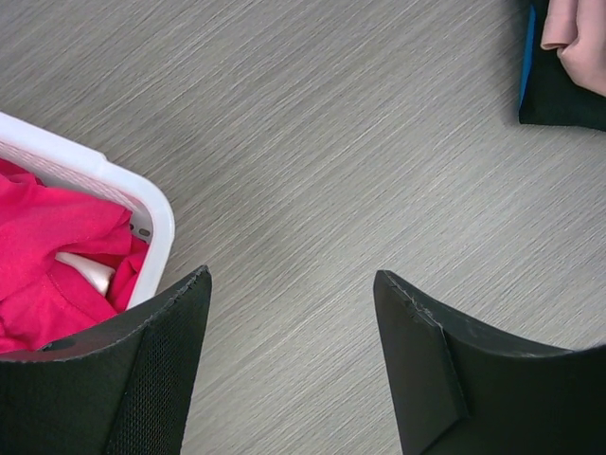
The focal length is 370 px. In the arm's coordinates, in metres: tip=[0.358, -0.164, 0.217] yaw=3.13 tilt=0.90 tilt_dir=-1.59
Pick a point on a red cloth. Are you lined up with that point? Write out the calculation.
Red cloth: at (49, 302)
Spot straight below the gripper: (294, 253)
Gap right in the picture ≈ -0.177 m
Gap up in the picture ≈ -0.032 m
Picture right, in the arm's axes = (cos(yaw), sin(yaw)) = (cos(3.13), sin(3.13)) = (-1.000, 0.012)
Picture up, in the arm's axes = (-sin(yaw), cos(yaw)) = (-0.012, -1.000)
Move = gap right × picture right + gap up × picture up = -0.177 × (-1.000, 0.012) + (-0.032) × (-0.012, -1.000) = (0.177, 0.030) m
Target = tip + move = (0.358, -0.164) + (0.177, 0.030) = (0.535, -0.134) m
Distance to move = √(0.177² + 0.030²) = 0.180 m
Lined up (within 0.02 m)? 0.180 ≥ 0.02, so no
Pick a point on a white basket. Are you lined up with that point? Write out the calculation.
White basket: at (63, 163)
Spot straight below the gripper: (294, 253)
Gap right in the picture ≈ -0.150 m
Gap up in the picture ≈ 0.063 m
Picture right, in the arm's axes = (cos(yaw), sin(yaw)) = (cos(3.13), sin(3.13)) = (-1.000, 0.012)
Picture up, in the arm's axes = (-sin(yaw), cos(yaw)) = (-0.012, -1.000)
Move = gap right × picture right + gap up × picture up = -0.150 × (-1.000, 0.012) + 0.063 × (-0.012, -1.000) = (0.149, -0.065) m
Target = tip + move = (0.358, -0.164) + (0.149, -0.065) = (0.507, -0.229) m
Distance to move = √(0.149² + (-0.065)²) = 0.163 m
Lined up (within 0.02 m)? 0.163 ≥ 0.02, so no
